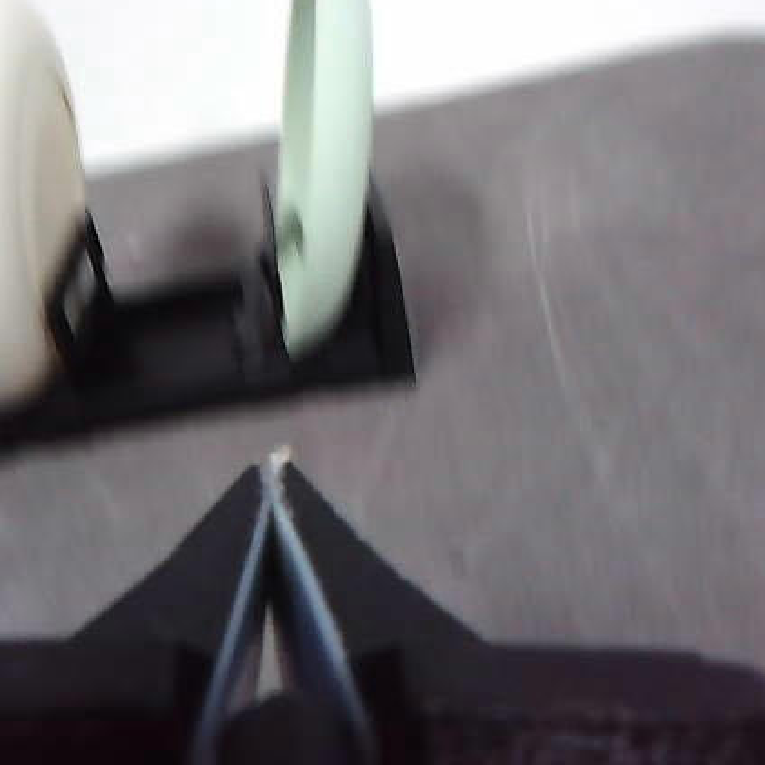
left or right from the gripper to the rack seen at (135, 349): Left
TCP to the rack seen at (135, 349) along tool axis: 0.323 m
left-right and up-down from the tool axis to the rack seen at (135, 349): Left: 0.080 m, then down: 0.112 m
